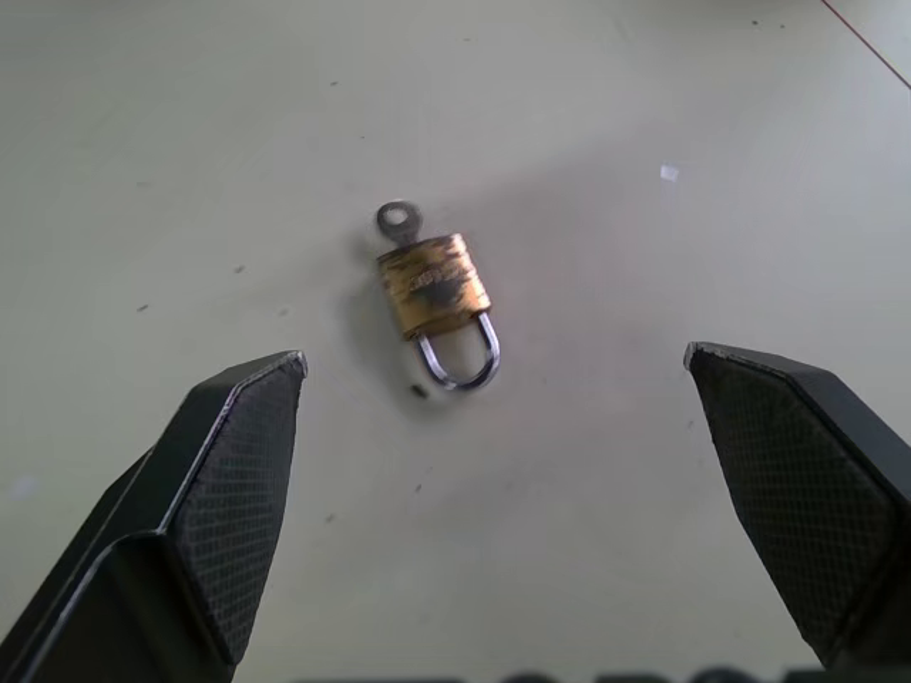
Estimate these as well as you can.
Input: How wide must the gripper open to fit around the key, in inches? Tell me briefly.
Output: Something like 0.5 in.
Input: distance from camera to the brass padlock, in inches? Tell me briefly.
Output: Somewhere near 5.4 in.
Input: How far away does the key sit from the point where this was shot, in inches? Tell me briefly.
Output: It's about 5.9 in away.
